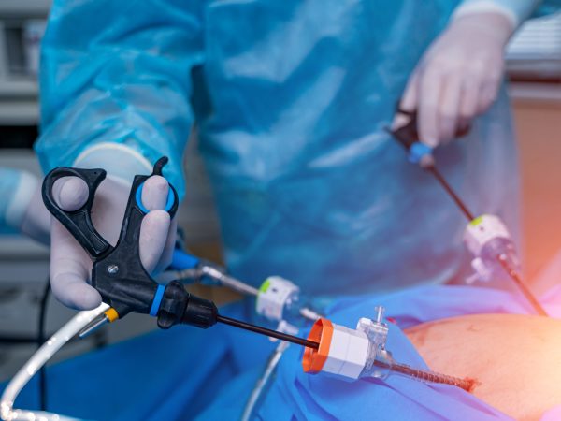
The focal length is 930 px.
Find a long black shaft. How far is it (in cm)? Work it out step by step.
Location: (500, 258)
Edge pixels: (431, 166), (543, 314)
Size in pixels = sqrt((543 - 431)^2 + (314 - 166)^2) = 186 px
Actual size: about 18.1 cm
Depth = focal length * actual size / size in pixels = 930 * 18.1 / 186 = 90.5 cm
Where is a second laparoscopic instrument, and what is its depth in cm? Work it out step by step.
Location: (478, 227)
Edge pixels: (397, 111), (541, 315)
Size in pixels = sqrt((541 - 397)^2 + (315 - 111)^2) = 250 px
Actual size: about 25.2 cm
Depth = focal length * actual size / size in pixels = 930 * 25.2 / 250 = 93.7 cm
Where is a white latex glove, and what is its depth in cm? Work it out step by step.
Location: (457, 76)
Edge pixels: (420, 137), (498, 13)
Size in pixels = sqrt((498 - 420)^2 + (137 - 13)^2) = 146 px
Actual size: about 16.3 cm
Depth = focal length * actual size / size in pixels = 930 * 16.3 / 146 = 103.8 cm
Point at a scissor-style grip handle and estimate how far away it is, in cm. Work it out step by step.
Location: (127, 262)
Edge pixels: (120, 314), (159, 159)
Size in pixels = sqrt((159 - 120)^2 + (314 - 159)^2) = 160 px
Actual size: about 12.6 cm
Depth = focal length * actual size / size in pixels = 930 * 12.6 / 160 = 73.2 cm
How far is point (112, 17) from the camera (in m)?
1.000
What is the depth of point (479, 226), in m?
0.938
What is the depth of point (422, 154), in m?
1.022
